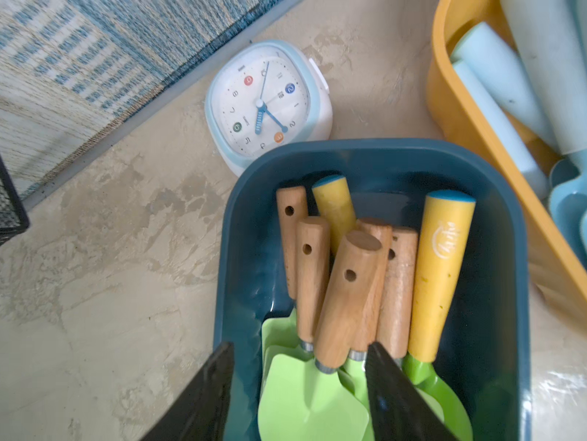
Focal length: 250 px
For a straight-on approach to the yellow bin at pixel <560, 276>, what lateral and vertical repositioning does the gripper need first (metres)?
=> Move the gripper 0.131m right and 0.005m up.
How far past the fingertips, in the pointing direction, is the dark blue bin at pixel <393, 170> (metres)?
=> About 0.095m along the axis.
Robot, how far forward along the gripper's pointing direction is the yellow bin at pixel <560, 276> from your fingertips (metres)?
=> Still 0.037m.
Where does the dark blue bin at pixel <393, 170> sit laterally compared with the fingertips (metres)?
=> 0.059m right to line up with the dark blue bin at pixel <393, 170>.
